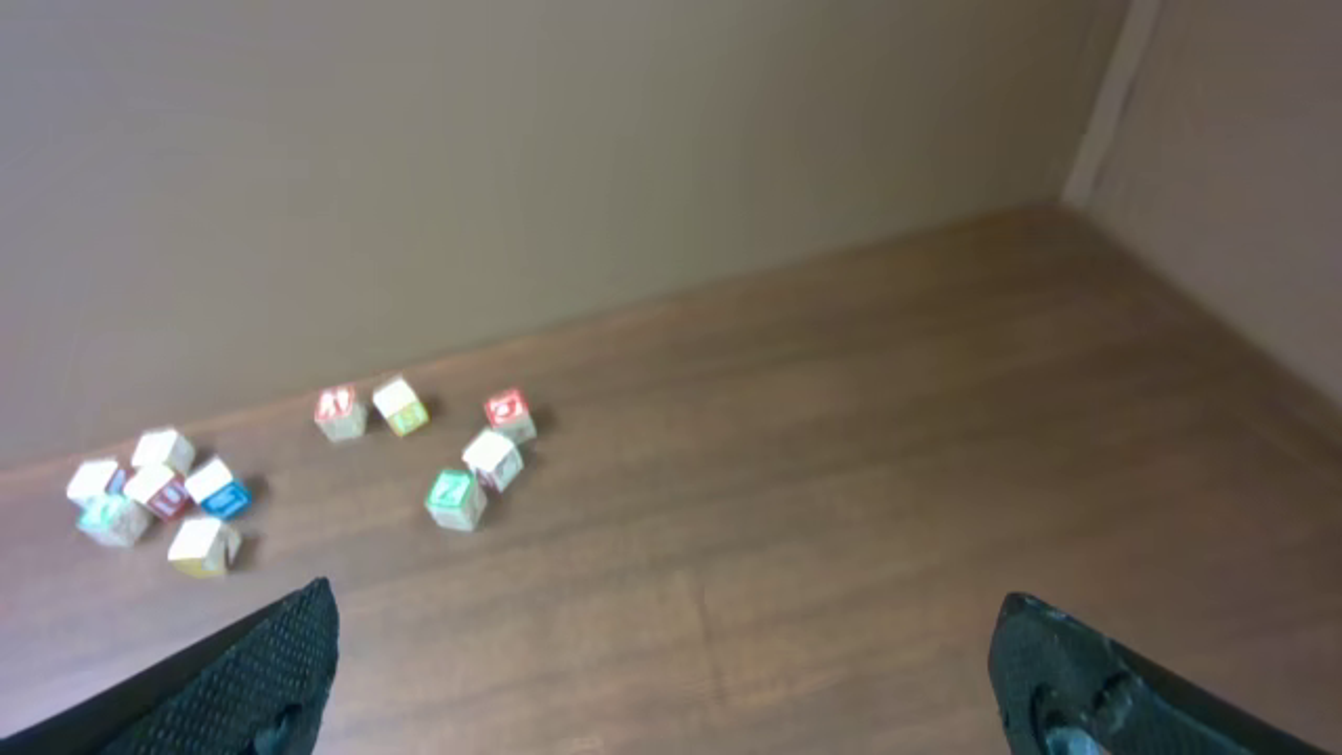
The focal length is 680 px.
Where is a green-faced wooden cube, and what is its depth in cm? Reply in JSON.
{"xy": [453, 502], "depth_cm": 48.8}
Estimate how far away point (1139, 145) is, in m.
0.607
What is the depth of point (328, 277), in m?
0.568
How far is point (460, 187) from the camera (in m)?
0.543
